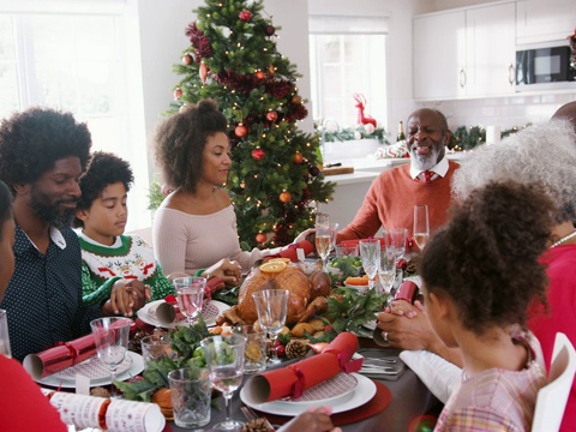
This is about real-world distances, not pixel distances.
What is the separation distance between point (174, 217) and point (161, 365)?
145 cm

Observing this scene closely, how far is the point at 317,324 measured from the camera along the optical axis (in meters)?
1.89

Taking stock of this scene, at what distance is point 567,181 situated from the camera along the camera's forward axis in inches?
65.9

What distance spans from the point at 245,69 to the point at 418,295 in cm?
244

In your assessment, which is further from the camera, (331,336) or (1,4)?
(1,4)

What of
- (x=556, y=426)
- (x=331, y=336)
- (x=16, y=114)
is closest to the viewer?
(x=556, y=426)

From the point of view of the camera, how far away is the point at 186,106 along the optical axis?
10.5 ft

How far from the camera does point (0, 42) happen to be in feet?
15.2

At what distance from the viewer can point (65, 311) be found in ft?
6.73

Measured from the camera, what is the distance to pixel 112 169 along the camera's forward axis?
2426 millimetres

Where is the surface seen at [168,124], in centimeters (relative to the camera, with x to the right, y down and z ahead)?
(-54, -41, 314)

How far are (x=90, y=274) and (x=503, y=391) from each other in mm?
1597

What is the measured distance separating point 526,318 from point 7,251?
2.82 ft

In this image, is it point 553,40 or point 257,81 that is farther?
point 553,40

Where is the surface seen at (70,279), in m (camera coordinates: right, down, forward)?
(-0.66, 0.19, 2.10)

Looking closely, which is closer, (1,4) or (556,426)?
(556,426)

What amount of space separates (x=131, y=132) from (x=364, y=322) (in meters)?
3.68

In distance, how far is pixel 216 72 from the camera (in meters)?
4.30

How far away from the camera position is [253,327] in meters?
1.76

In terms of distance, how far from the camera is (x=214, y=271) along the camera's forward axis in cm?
236

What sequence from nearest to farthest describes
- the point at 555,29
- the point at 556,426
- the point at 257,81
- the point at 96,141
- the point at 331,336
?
1. the point at 556,426
2. the point at 331,336
3. the point at 257,81
4. the point at 96,141
5. the point at 555,29

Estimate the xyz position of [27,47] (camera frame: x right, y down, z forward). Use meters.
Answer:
(-1.78, -1.15, 4.73)

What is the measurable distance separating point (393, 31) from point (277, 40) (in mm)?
2434
